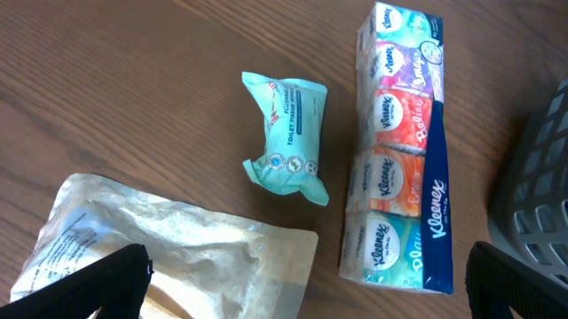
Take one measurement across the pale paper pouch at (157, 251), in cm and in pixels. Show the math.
Actual size ≈ 21.2 cm
Edge pixels: (39, 236), (309, 271)
Size in the image = √((309 − 39)² + (271 − 236)²) = 272 px
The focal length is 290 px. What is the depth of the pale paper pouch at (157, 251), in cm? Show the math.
Distance from the camera = focal length × actual size / size in the image = 290 × 21.2 / 272 = 22.6 cm
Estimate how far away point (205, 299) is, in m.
0.200
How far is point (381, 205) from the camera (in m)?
0.217
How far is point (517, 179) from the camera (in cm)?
25.3
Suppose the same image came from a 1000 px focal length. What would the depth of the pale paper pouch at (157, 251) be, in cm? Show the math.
Distance from the camera = focal length × actual size / size in the image = 1000 × 21.2 / 272 = 77.9 cm
